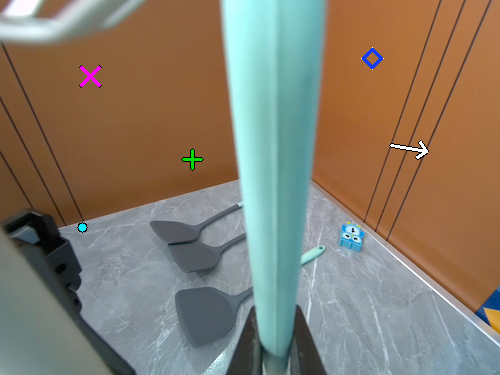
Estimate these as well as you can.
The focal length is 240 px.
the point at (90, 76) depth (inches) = 20.3
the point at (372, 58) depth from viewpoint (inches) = 19.3
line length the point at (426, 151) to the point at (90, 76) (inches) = 27.3
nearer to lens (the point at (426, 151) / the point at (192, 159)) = point at (426, 151)
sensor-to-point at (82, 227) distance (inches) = 22.8
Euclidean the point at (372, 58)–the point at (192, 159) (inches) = 20.4
